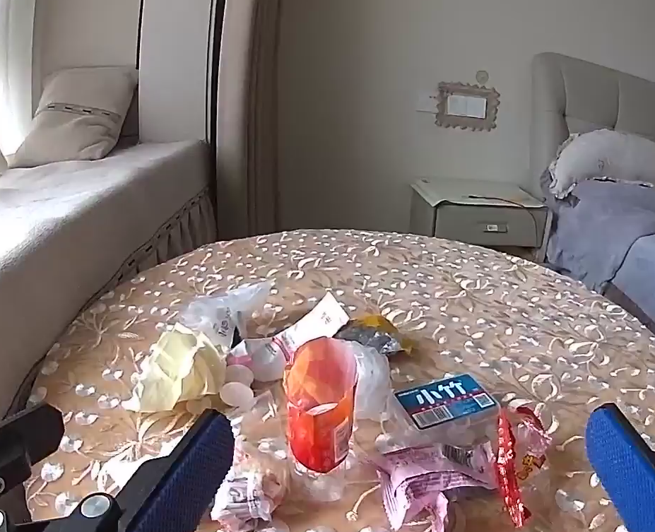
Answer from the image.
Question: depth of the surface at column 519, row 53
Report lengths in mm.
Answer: 1568 millimetres

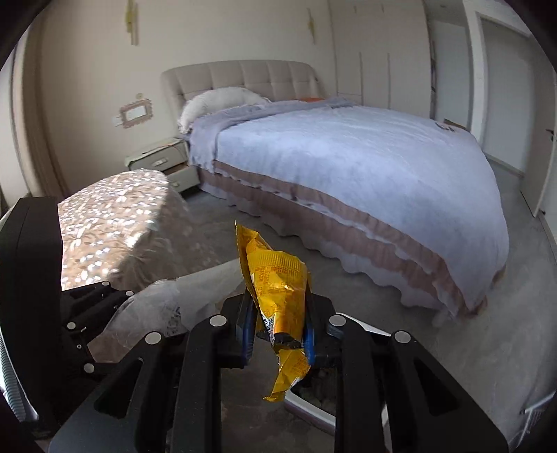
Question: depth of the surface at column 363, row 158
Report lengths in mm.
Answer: 567 millimetres

